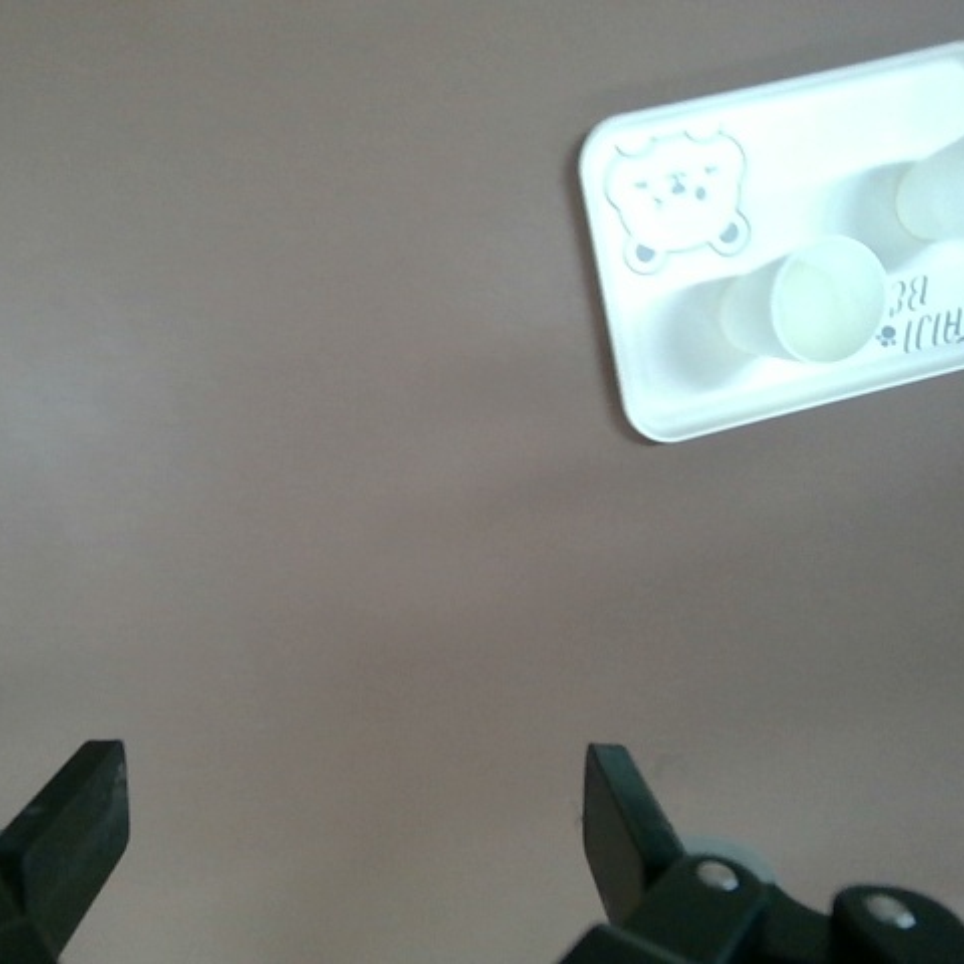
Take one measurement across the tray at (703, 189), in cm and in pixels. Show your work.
Actual size ≈ 22.5 cm
Opposite edges: (778, 83), (846, 397)
Size in pixels = √((846 − 778)² + (397 − 83)²) = 321 px
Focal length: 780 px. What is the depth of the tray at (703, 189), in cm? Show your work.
Distance from the camera = focal length × actual size ÷ size in pixels = 780 × 22.5 ÷ 321 = 54.7 cm
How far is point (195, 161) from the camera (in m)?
0.50
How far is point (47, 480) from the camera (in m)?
0.52
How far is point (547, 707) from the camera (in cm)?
57.6
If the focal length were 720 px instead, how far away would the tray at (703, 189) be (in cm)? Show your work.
Distance from the camera = focal length × actual size ÷ size in pixels = 720 × 22.5 ÷ 321 = 50.5 cm
